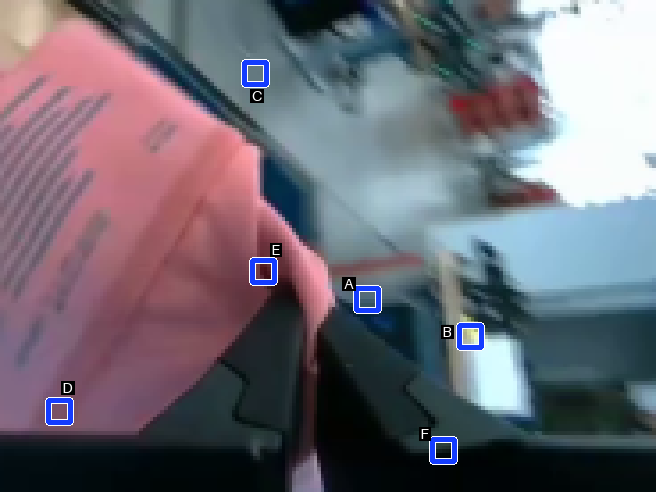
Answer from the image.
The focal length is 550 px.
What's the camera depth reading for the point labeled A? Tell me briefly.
That's 2.89 meters.
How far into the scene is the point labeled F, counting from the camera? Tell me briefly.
Close to 0.05 meters.
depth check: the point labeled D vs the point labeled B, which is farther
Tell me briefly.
The point labeled B sits farther back.
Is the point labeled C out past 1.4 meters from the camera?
Yes.
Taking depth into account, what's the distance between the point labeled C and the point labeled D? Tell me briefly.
It comes to 2.79 meters.
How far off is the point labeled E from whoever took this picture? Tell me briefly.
Estimated at 0.11 meters.
